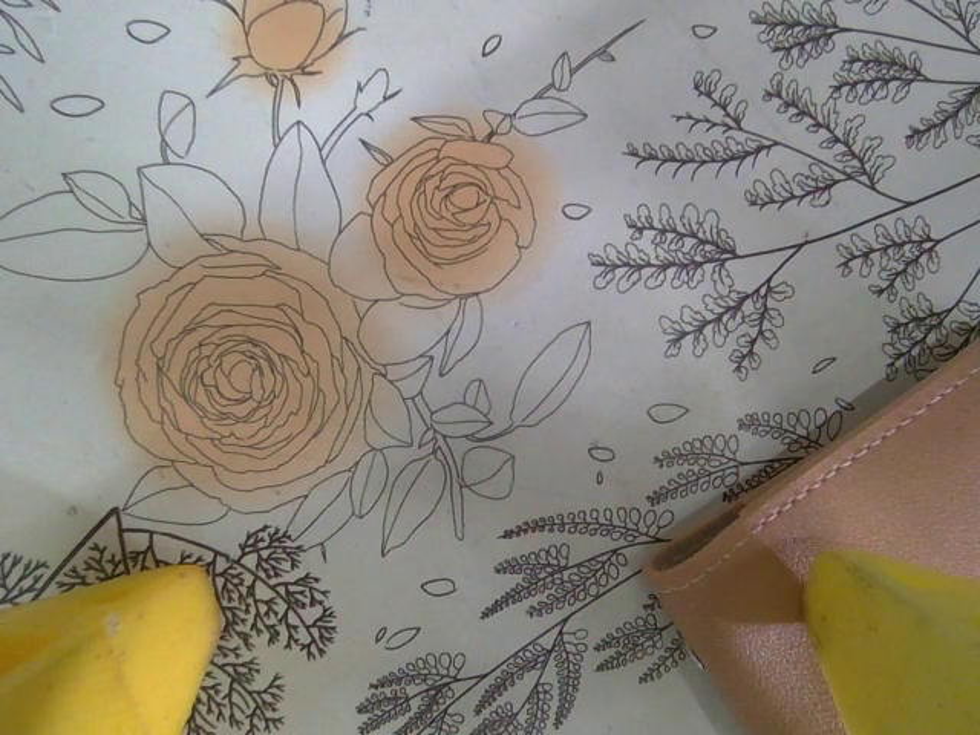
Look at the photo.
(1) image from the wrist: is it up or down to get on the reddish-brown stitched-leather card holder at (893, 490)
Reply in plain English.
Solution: Up.
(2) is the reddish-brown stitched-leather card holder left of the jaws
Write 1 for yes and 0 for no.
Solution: 0
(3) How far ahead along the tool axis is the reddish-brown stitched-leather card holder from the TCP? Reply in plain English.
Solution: Something like 8 millimeters.
